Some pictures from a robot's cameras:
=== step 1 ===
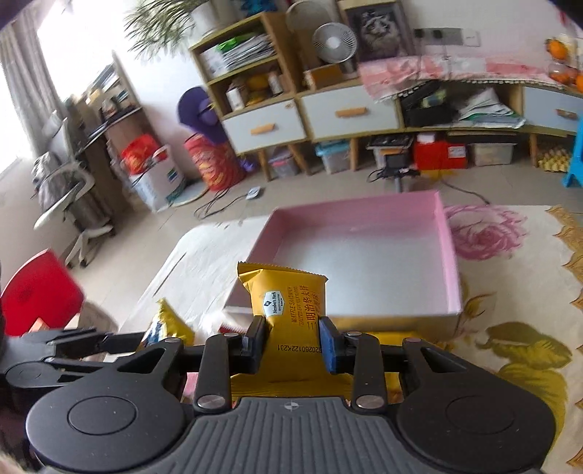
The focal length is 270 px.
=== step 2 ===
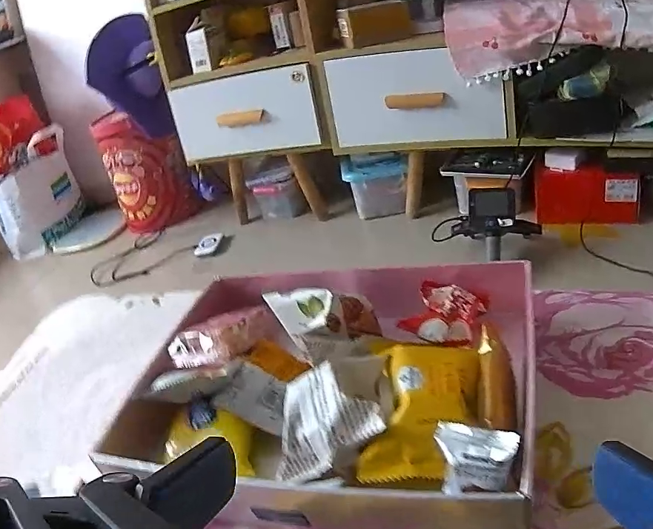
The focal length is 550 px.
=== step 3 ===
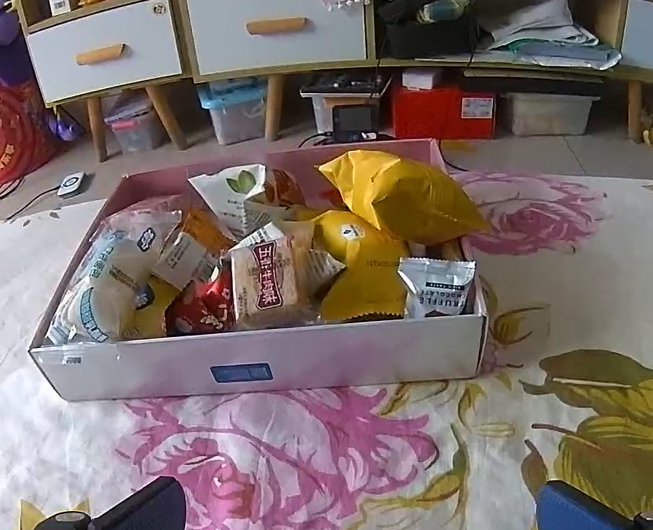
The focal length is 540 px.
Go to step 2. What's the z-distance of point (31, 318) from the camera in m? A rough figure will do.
about 1.33 m

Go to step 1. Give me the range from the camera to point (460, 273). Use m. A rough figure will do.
about 0.28 m

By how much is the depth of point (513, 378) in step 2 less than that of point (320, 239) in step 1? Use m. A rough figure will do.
0.11 m

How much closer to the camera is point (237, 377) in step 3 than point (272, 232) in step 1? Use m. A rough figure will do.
0.13 m

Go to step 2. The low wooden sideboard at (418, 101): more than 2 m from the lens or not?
no

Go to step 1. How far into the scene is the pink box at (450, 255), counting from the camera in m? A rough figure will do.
about 0.25 m

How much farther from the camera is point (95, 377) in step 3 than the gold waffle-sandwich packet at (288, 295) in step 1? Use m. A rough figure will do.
0.14 m

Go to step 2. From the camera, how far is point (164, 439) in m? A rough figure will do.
about 0.35 m

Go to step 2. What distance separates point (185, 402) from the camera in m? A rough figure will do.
about 0.35 m

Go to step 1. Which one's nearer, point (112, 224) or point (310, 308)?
point (310, 308)

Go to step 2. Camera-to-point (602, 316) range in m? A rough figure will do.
about 0.37 m

